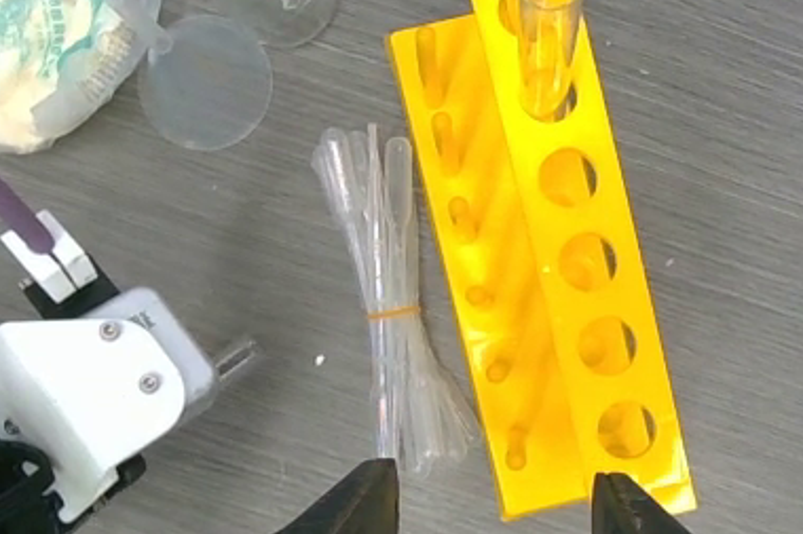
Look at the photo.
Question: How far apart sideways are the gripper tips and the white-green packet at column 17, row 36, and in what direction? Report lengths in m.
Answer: left 0.216

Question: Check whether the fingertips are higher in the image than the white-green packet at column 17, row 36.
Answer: no

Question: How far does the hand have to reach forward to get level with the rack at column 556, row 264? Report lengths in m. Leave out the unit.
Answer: 0.147

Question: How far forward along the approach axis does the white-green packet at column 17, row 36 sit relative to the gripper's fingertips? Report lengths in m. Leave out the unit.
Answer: 0.271

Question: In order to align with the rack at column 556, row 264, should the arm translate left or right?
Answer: right

